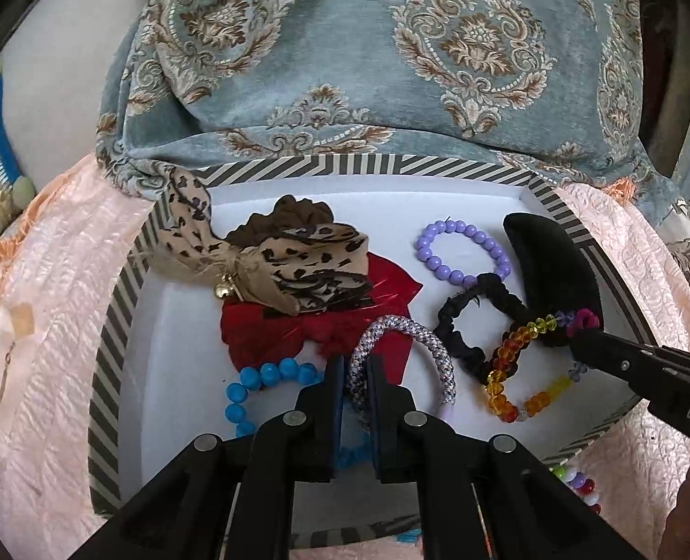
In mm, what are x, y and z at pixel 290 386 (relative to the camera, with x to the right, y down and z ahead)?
(-26, 50, 129)

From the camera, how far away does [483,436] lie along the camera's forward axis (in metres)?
0.12

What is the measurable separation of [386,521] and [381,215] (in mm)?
195

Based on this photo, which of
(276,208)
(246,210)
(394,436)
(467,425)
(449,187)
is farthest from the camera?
(449,187)

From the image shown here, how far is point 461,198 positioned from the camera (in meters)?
0.24

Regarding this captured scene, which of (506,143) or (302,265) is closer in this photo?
(302,265)

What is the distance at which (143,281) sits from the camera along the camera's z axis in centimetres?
14.0

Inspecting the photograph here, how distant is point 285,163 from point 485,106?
0.817 ft

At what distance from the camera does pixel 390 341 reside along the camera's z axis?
0.440 feet

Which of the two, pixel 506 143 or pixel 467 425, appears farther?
pixel 506 143

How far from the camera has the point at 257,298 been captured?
0.444 feet

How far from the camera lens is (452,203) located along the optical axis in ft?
0.77

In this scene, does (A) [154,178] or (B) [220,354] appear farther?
(A) [154,178]

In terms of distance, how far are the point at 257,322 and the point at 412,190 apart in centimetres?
17.4

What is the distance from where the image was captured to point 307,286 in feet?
0.41

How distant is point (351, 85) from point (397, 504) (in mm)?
347

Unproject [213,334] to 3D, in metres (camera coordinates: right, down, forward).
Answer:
(-0.072, 0.029, 0.143)

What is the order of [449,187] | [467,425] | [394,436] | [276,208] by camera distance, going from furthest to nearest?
[449,187], [276,208], [467,425], [394,436]

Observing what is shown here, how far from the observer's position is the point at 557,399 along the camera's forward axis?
12.4 cm

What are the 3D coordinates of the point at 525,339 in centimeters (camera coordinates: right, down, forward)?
(10.0, 3.3, 13.6)

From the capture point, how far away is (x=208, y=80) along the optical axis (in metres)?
0.24

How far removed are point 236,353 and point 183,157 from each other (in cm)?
24.0

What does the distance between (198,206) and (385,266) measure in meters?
0.12
